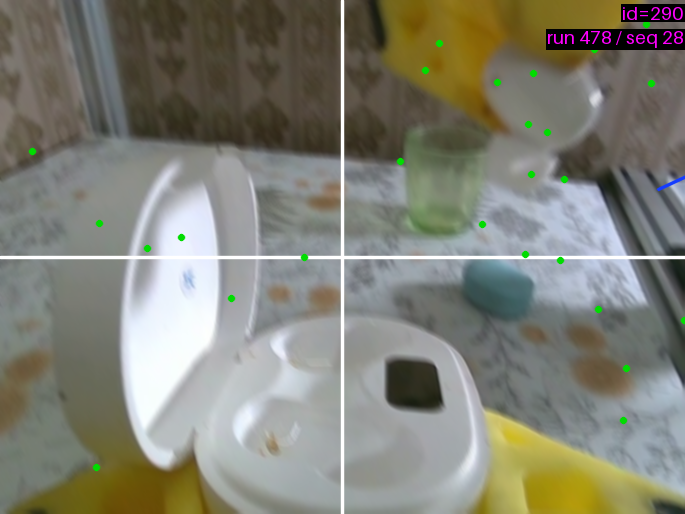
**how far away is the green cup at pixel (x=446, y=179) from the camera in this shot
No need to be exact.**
The range from the camera to the green cup at pixel (x=446, y=179) is 49 cm.

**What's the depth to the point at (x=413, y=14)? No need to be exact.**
The photo places the point at (x=413, y=14) at a depth of 11 cm.

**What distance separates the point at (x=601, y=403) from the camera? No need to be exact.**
The depth of the point at (x=601, y=403) is 34 cm.

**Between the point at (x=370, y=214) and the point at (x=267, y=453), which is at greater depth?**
Of the pair the point at (x=370, y=214) and the point at (x=267, y=453), the one farther out is the point at (x=370, y=214).

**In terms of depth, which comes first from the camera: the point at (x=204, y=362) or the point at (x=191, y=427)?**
Depth-wise, of the point at (x=204, y=362) and the point at (x=191, y=427), the nearer is the point at (x=191, y=427).

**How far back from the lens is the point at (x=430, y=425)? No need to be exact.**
Seen from the camera, the point at (x=430, y=425) lies at a depth of 7 cm.

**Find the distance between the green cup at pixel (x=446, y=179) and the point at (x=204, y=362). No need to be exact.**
The estimated distance from the point at (x=204, y=362) to the green cup at pixel (x=446, y=179) is 43 cm.

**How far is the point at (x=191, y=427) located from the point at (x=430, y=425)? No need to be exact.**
The distance of the point at (x=191, y=427) from the point at (x=430, y=425) is about 3 cm.

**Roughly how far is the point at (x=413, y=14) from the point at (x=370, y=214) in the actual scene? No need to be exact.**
Measured in 3D, the distance from the point at (x=413, y=14) to the point at (x=370, y=214) is 45 cm.

